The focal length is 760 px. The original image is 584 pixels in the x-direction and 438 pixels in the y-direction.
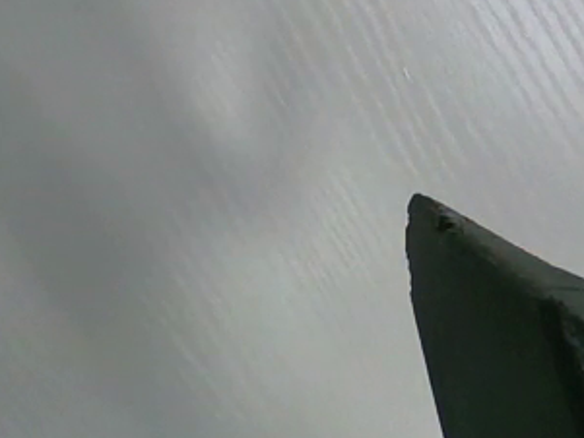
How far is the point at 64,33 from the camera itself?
0.198m

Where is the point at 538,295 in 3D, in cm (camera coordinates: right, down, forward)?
(3.0, 0.9, 10.1)

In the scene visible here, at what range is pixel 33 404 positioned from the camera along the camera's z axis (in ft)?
0.738

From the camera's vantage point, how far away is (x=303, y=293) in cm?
23.2

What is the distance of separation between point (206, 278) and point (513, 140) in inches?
3.87

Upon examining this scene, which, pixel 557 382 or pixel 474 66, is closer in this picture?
pixel 557 382

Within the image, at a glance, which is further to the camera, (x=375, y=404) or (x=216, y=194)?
(x=375, y=404)

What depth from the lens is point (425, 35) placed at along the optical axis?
0.715ft

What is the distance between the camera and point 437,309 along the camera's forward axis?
5.39 inches

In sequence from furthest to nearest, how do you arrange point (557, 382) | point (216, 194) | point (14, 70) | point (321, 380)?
point (321, 380)
point (216, 194)
point (14, 70)
point (557, 382)

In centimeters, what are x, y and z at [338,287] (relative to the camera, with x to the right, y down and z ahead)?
(1.3, 2.0, 23.4)

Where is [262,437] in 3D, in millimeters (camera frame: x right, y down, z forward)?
(-10, 66, 243)

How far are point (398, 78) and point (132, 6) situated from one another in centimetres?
7.8

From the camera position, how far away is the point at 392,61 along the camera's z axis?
0.218 m

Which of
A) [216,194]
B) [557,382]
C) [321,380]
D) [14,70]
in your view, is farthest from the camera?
[321,380]

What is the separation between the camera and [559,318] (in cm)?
9.5

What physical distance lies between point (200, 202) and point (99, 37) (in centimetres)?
5.5

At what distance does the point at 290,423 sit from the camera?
243 mm

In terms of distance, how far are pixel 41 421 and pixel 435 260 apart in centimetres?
14.5

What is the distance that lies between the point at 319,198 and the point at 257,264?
0.087ft

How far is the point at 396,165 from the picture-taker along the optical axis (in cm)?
22.7

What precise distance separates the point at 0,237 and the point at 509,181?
149mm
